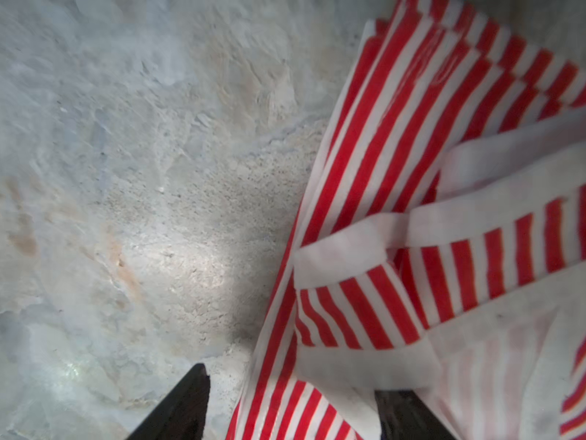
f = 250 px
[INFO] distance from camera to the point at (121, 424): 12.1 centimetres.
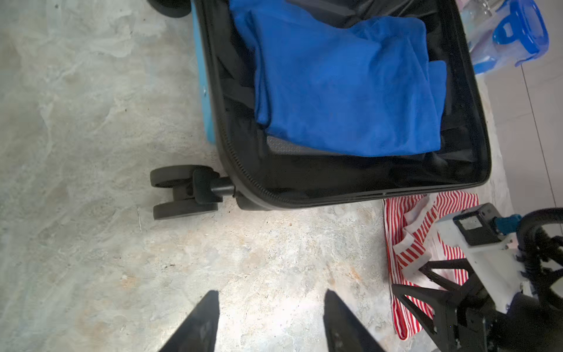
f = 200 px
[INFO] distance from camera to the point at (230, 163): 12.3 centimetres.
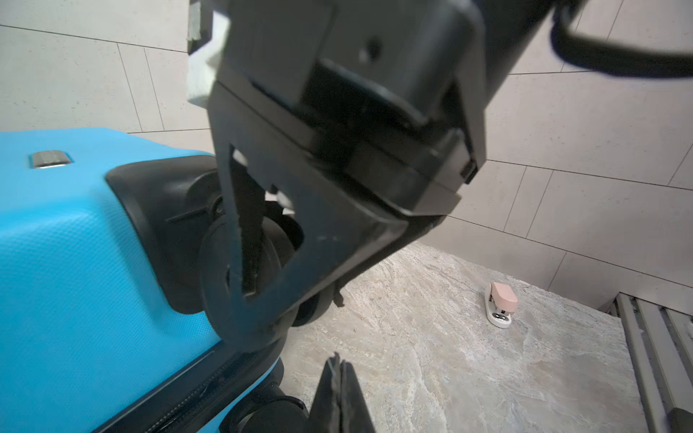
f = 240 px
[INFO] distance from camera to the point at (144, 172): 11.6 centimetres.
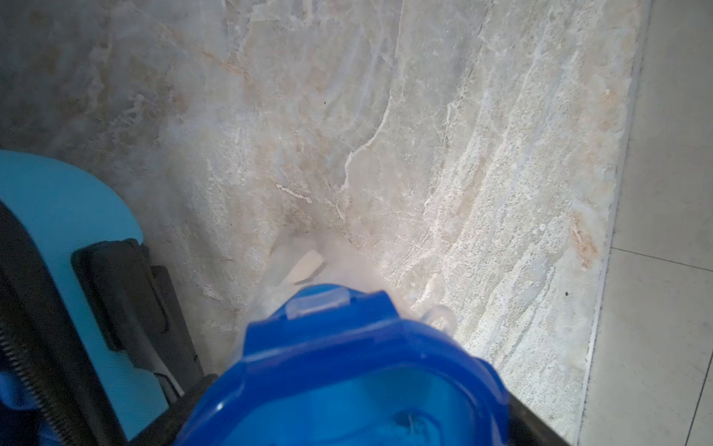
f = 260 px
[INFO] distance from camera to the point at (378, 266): 21.0 centimetres.
